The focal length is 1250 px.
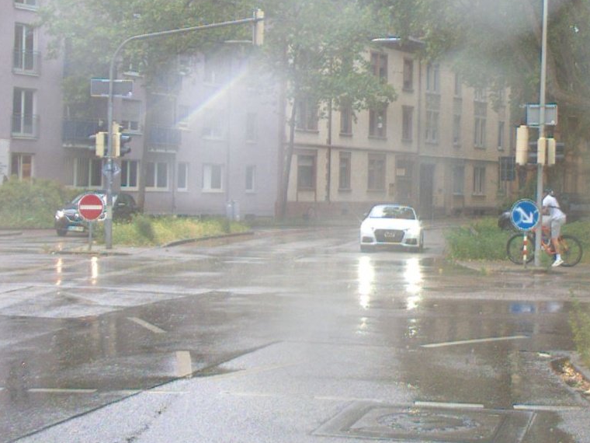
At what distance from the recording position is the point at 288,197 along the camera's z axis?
7369cm

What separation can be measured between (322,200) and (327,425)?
68.6 m

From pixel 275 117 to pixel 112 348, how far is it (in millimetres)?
43601

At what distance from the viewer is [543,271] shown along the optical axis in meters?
27.0

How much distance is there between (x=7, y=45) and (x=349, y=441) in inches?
1997

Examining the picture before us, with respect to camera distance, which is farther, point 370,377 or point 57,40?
point 57,40

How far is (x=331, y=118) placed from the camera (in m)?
77.4

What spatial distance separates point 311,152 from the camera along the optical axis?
7555 centimetres

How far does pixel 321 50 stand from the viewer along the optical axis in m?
64.7

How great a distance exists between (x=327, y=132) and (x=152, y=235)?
42112 mm

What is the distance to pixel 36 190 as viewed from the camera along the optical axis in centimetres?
4965

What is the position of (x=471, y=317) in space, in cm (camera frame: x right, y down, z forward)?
(389, 201, 2756)

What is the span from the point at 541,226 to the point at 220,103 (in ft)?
134

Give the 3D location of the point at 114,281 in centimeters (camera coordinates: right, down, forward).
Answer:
(-426, 134, 3009)

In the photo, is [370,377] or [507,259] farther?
[507,259]

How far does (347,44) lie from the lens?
211 feet

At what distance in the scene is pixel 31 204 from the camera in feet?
163

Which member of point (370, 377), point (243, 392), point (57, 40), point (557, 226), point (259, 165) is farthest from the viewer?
point (259, 165)

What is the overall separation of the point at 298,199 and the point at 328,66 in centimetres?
1100

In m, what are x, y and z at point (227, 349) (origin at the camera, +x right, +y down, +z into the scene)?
(-0.62, 1.12, 11.63)

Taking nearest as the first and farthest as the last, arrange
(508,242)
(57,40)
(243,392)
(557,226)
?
(243,392), (557,226), (508,242), (57,40)

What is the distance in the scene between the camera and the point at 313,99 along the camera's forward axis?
64.2 metres

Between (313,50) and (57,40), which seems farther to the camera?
(313,50)
